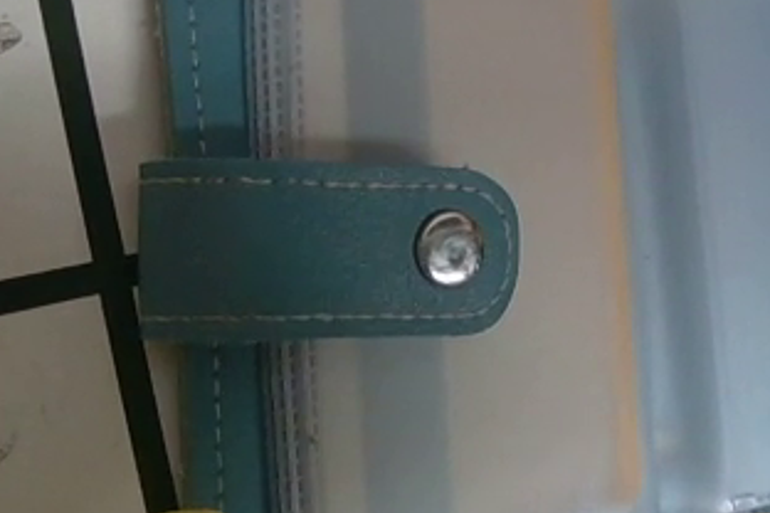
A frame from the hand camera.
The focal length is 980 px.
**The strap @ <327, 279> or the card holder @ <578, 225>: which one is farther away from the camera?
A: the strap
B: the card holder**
B

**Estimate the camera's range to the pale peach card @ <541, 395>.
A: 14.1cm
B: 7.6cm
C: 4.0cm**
A

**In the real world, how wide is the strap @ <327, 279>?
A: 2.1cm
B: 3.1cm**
A

